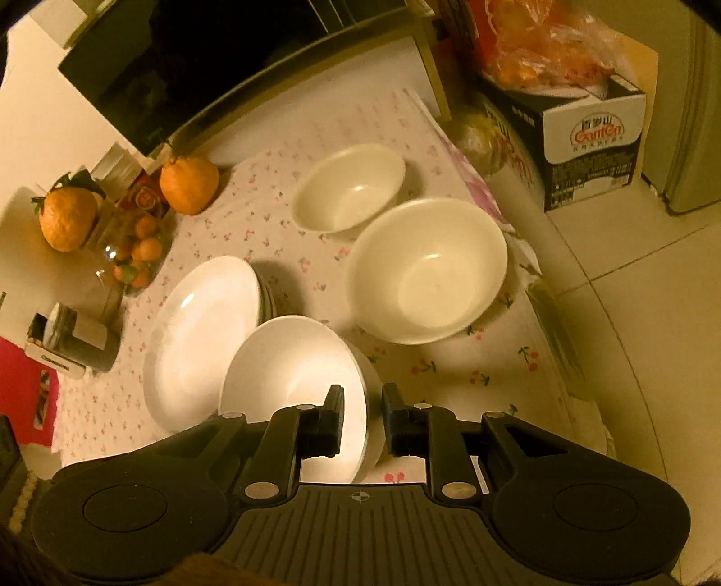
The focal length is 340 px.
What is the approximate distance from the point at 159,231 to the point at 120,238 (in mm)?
67

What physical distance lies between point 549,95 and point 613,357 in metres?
0.437

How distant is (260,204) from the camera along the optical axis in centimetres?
40.3

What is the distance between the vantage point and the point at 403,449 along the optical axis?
0.094m

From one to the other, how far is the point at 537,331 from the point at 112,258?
0.551 m

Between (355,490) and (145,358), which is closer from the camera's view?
(355,490)

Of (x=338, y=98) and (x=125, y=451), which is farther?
(x=338, y=98)

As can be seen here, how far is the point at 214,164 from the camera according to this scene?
1.626 ft

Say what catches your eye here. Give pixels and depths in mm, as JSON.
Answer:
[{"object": "cardboard box", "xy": [590, 144], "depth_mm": 430}, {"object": "small canister", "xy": [72, 345], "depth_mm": 348}, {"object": "smaller cream bowl", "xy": [349, 187], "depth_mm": 329}, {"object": "microwave", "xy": [216, 59], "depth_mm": 314}]

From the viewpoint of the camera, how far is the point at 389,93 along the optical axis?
15.97 inches

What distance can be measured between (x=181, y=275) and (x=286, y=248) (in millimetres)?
179

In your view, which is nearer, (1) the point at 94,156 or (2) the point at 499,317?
(2) the point at 499,317

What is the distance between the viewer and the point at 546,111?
38.8 cm

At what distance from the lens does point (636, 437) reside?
362 millimetres

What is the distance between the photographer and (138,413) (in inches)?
13.13

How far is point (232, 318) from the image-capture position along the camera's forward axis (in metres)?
0.305

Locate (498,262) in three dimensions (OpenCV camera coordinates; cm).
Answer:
(8.7, -3.1, 19.9)

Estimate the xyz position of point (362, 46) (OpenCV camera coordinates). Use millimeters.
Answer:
(1, -386, 379)
